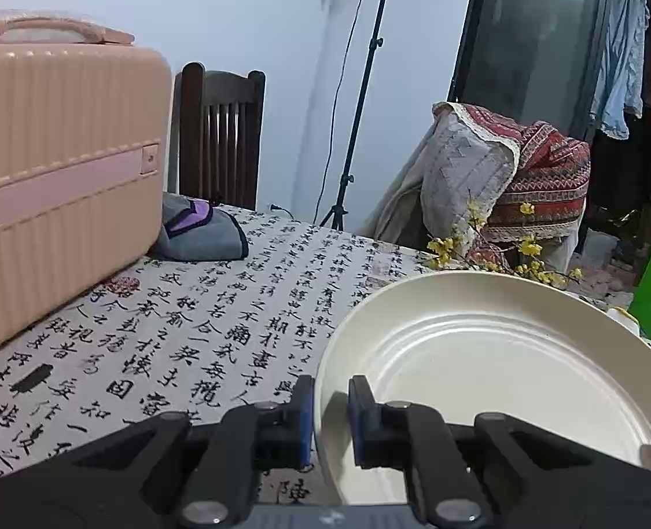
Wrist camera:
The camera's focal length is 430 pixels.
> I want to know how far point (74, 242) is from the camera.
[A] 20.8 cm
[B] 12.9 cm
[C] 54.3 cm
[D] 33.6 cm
[D]
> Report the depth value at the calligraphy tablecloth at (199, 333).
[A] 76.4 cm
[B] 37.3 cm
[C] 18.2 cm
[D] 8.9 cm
[B]
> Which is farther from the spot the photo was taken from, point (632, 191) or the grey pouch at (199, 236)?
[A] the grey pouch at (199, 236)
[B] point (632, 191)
[B]
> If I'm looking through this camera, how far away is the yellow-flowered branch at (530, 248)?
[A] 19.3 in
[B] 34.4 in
[A]
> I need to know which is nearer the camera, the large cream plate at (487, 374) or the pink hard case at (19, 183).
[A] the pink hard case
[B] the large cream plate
[B]
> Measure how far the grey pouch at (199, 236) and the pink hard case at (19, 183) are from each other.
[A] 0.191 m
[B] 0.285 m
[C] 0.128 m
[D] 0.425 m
[B]
